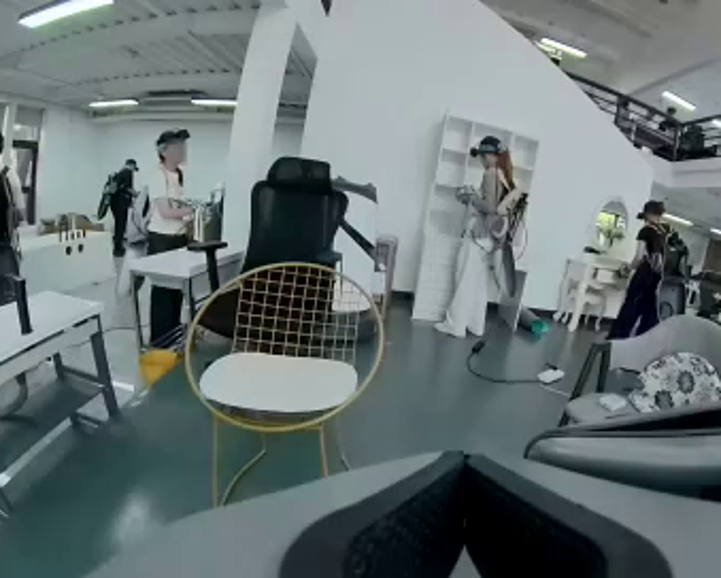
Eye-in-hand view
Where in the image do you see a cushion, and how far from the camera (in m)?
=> (279, 385), 0.82 m
